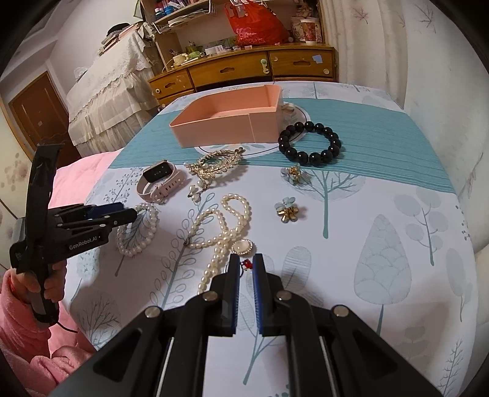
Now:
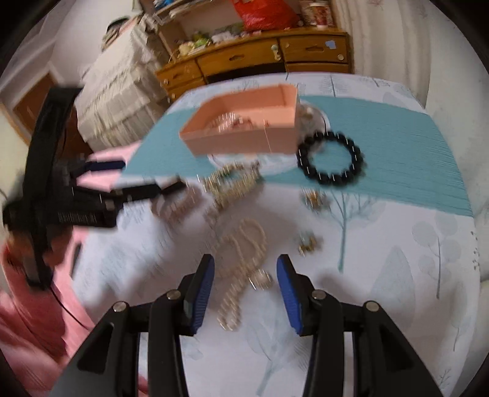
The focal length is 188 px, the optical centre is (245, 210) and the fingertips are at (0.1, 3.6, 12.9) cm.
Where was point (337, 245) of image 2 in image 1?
[320, 213]
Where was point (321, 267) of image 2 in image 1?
[305, 232]
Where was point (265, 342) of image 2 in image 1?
[250, 317]
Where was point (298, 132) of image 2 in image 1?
[280, 123]
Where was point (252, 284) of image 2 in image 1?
[234, 252]
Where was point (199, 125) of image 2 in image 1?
[188, 119]
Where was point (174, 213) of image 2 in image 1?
[159, 192]
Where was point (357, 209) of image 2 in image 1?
[337, 183]
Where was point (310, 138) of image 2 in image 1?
[292, 126]
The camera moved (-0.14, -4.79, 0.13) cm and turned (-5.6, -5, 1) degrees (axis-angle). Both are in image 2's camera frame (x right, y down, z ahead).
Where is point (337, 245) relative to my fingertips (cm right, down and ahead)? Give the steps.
Same point in image 1: (320, 213)
Lens distortion: too large to triangulate
Depth ≈ 16.0 cm
Right of the camera ≈ 8.8 cm
Down from the camera ≈ 3.3 cm
From the fingertips = (right, down, depth) − fingertips = (8.8, 3.3, 16.0) − (0.1, 3.6, 12.9) = (8.7, -0.3, 3.1) cm
Between the fingers? no
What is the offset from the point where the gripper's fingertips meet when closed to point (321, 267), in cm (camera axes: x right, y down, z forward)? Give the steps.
Same point in image 1: (305, 232)
Lens distortion: too large to triangulate
Depth ≈ 15.5 cm
Right of the camera ≈ 6.9 cm
Down from the camera ≈ 5.2 cm
From the fingertips = (right, down, depth) − fingertips = (6.9, 5.2, 15.5) − (0.1, 3.6, 12.9) = (6.8, 1.6, 2.6) cm
Between the fingers? no
